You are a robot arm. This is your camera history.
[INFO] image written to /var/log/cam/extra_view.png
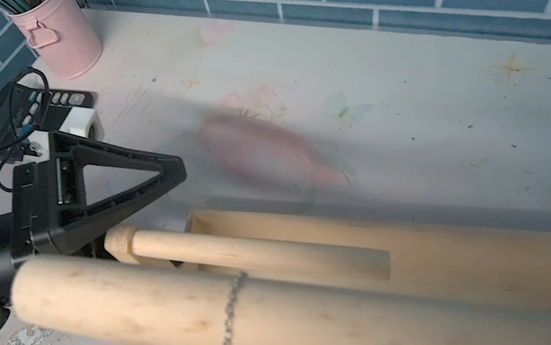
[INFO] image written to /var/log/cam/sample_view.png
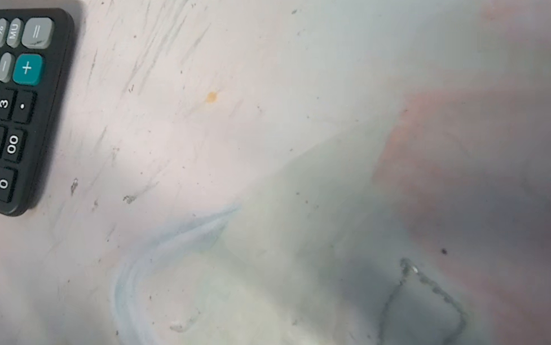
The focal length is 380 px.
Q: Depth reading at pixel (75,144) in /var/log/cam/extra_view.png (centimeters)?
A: 21.0 cm
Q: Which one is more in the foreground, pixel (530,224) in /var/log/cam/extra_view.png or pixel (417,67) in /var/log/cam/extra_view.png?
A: pixel (530,224) in /var/log/cam/extra_view.png
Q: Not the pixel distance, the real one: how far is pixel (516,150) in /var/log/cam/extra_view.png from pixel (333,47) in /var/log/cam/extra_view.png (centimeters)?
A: 20.5 cm
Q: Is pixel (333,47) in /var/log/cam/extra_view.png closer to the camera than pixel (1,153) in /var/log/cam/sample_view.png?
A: no
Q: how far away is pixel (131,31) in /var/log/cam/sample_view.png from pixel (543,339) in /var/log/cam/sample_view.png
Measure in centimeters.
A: 19.6 cm
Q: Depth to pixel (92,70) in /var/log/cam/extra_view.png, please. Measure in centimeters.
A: 54.1 cm
